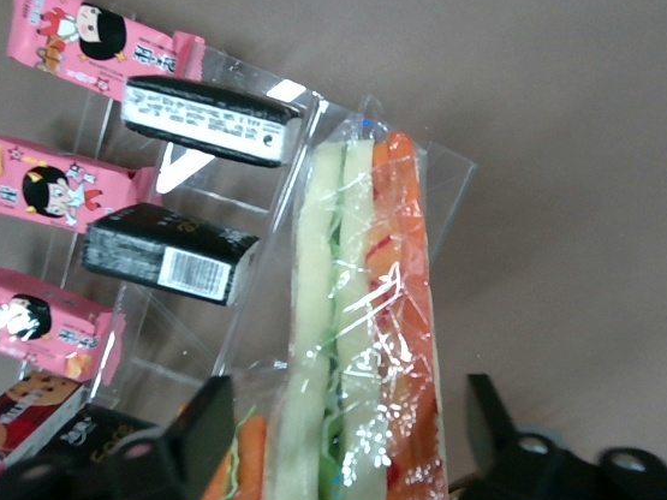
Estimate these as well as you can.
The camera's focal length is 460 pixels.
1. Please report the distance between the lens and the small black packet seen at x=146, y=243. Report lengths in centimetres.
22.3 centimetres.
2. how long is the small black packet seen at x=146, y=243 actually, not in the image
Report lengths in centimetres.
close to 7.7 centimetres
